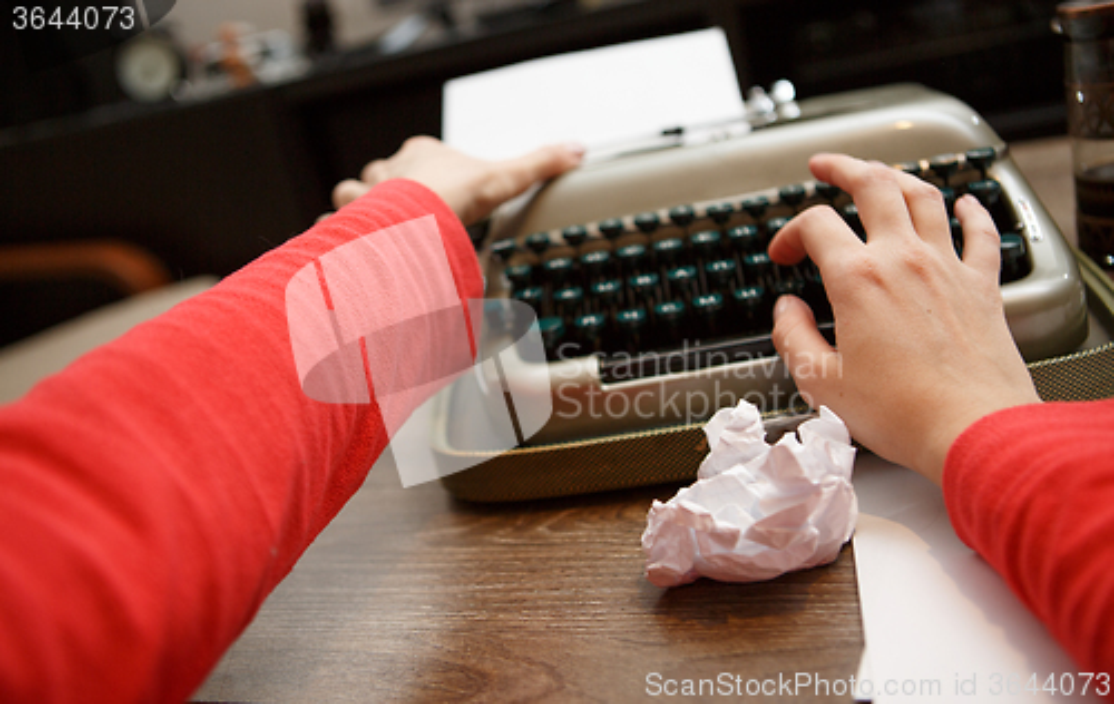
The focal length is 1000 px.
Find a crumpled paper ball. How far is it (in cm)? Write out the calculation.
Location: (756, 504)
Edges: (647, 564), (854, 448)
Size in the image = √((854 - 647)² + (564 - 448)²) = 237 px
Actual size ≈ 9.2 cm
Depth = focal length · actual size / size in the image = 1000 · 9.2 / 237 = 38.8 cm
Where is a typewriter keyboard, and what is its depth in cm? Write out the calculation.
Location: (702, 272)
Edges: (511, 295), (1005, 201)
Size in the image = √((1005 - 511)² + (295 - 201)²) = 503 px
Actual size ≈ 26.2 cm
Depth = focal length · actual size / size in the image = 1000 · 26.2 / 503 = 52.1 cm
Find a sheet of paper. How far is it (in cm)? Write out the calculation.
Location: (595, 96)
Edges: (444, 121), (734, 74)
Size in the image = √((734 - 444)² + (121 - 74)²) = 294 px
Actual size ≈ 19.6 cm
Depth = focal length · actual size / size in the image = 1000 · 19.6 / 294 = 66.7 cm
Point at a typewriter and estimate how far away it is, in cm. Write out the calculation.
Location: (709, 272)
Edges: (482, 339), (1025, 183)
Size in the image = √((1025 - 482)² + (339 - 183)²) = 565 px
Actual size ≈ 29.6 cm
Depth = focal length · actual size / size in the image = 1000 · 29.6 / 565 = 52.4 cm
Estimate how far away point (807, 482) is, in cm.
38.3
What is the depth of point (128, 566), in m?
0.313
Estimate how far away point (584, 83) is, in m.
0.685
